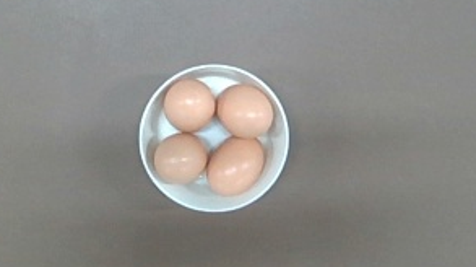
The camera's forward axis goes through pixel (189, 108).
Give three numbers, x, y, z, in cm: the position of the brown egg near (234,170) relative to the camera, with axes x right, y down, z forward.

3.6, 4.9, 50.3

